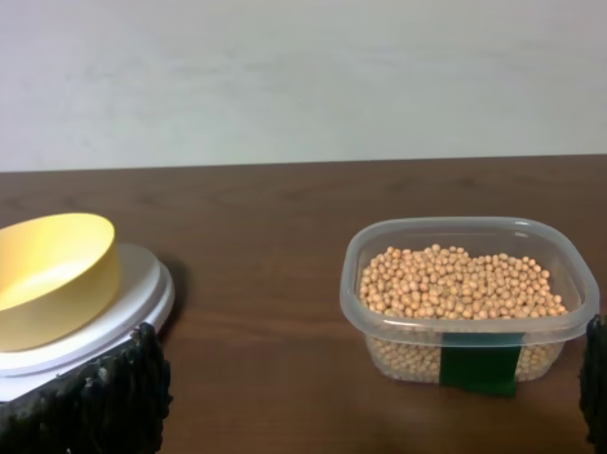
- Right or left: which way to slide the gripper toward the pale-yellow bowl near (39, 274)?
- The answer is left.
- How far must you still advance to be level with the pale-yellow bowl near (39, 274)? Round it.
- Still 8 in.
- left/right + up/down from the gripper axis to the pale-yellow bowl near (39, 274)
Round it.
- Move 10 in to the left and 4 in down.
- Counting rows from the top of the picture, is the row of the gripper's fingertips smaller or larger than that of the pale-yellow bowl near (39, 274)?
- The row number is larger for the gripper's fingertips.
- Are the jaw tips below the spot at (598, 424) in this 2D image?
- No.
